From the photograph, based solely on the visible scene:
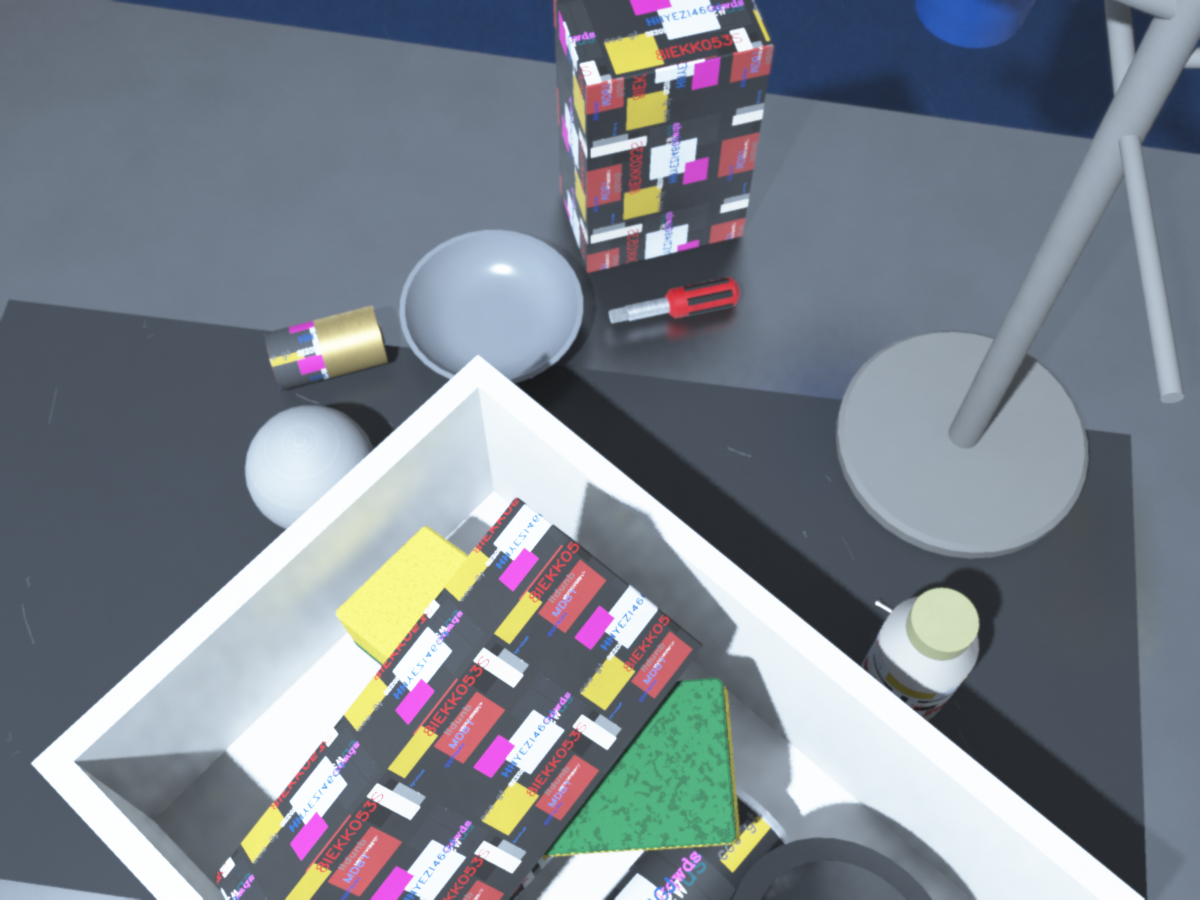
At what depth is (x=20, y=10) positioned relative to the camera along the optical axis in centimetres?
91.4

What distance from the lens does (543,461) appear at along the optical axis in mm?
661

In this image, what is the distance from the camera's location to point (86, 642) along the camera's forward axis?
722 mm

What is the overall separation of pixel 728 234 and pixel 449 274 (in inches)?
6.55

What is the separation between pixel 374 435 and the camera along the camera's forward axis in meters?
0.775

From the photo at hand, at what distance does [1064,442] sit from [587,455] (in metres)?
0.285

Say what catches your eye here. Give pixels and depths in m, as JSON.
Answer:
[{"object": "battery", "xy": [326, 348], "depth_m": 0.764}, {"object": "bottle", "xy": [925, 649], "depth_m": 0.627}]

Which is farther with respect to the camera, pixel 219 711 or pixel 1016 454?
pixel 1016 454

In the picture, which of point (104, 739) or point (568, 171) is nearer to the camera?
point (104, 739)

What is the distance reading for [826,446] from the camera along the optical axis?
0.773 meters

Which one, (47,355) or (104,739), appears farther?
(47,355)

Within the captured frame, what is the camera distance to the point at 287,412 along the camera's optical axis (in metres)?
0.715

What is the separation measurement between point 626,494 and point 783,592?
0.147 meters

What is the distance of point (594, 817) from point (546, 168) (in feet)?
1.426

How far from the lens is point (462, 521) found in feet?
2.456

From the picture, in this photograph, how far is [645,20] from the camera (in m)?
0.698

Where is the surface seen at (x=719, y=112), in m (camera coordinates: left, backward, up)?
(-0.062, -0.727, 0.175)

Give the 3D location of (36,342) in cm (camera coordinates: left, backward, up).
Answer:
(32.1, -80.0, 6.1)
